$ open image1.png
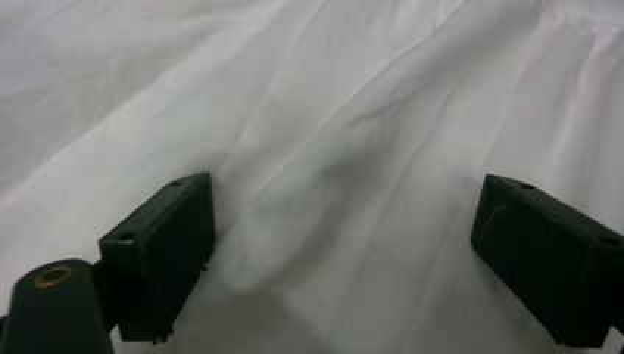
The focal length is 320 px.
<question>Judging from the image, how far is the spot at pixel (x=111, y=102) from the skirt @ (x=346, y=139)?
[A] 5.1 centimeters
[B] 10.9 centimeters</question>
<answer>[B] 10.9 centimeters</answer>
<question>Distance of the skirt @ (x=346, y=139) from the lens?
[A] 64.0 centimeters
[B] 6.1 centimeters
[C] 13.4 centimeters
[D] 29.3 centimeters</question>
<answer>[C] 13.4 centimeters</answer>
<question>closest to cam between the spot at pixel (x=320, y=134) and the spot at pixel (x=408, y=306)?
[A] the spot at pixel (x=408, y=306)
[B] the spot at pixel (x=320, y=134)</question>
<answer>[A] the spot at pixel (x=408, y=306)</answer>
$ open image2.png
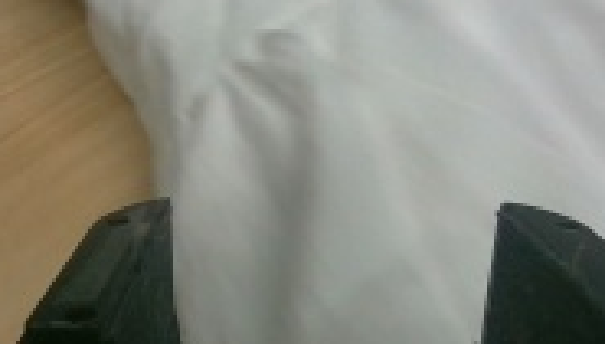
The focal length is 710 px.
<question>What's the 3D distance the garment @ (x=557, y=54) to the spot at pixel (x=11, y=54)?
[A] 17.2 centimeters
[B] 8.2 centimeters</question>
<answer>[A] 17.2 centimeters</answer>
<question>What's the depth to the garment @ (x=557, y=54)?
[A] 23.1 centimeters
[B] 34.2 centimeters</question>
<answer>[A] 23.1 centimeters</answer>
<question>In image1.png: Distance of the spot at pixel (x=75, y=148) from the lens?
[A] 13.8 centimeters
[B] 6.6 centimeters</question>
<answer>[A] 13.8 centimeters</answer>
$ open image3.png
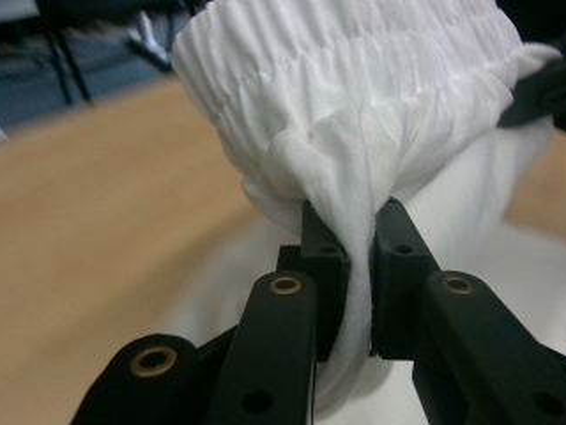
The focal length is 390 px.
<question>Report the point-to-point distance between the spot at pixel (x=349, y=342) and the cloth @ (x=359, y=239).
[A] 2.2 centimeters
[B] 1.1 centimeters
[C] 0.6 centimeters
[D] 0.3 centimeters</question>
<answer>[A] 2.2 centimeters</answer>
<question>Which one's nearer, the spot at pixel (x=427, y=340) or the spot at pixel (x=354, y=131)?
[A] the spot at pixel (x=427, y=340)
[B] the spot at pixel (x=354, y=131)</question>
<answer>[A] the spot at pixel (x=427, y=340)</answer>
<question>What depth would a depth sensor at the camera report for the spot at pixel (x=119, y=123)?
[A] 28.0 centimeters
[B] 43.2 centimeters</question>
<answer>[B] 43.2 centimeters</answer>
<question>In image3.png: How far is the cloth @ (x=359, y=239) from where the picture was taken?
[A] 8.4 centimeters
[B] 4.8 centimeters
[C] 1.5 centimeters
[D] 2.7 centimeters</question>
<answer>[A] 8.4 centimeters</answer>
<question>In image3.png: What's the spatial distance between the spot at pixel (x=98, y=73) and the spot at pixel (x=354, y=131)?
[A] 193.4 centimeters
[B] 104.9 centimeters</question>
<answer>[A] 193.4 centimeters</answer>
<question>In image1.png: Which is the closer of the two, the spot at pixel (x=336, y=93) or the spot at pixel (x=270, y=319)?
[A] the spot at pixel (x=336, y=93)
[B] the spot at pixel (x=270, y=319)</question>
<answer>[B] the spot at pixel (x=270, y=319)</answer>
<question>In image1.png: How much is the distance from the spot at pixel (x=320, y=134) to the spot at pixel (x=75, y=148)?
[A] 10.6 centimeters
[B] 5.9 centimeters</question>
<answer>[A] 10.6 centimeters</answer>
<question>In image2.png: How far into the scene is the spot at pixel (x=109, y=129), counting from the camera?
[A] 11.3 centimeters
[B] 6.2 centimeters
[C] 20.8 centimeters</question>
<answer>[C] 20.8 centimeters</answer>
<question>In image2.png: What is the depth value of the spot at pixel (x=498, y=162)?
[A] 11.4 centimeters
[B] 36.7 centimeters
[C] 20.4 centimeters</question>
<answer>[C] 20.4 centimeters</answer>
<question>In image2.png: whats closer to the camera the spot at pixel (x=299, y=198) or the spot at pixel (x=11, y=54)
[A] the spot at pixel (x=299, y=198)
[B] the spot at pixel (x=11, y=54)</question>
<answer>[A] the spot at pixel (x=299, y=198)</answer>
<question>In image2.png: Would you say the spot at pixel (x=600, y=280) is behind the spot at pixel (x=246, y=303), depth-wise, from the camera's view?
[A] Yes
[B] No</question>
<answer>[B] No</answer>
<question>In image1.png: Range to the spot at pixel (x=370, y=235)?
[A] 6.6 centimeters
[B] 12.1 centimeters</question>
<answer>[B] 12.1 centimeters</answer>
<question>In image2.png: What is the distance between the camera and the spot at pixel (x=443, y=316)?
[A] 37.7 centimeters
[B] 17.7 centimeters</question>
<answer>[B] 17.7 centimeters</answer>
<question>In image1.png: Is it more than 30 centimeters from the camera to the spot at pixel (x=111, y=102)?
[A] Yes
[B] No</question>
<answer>[B] No</answer>
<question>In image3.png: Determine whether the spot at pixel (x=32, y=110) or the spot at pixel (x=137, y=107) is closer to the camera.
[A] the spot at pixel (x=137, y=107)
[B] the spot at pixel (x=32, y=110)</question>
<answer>[A] the spot at pixel (x=137, y=107)</answer>
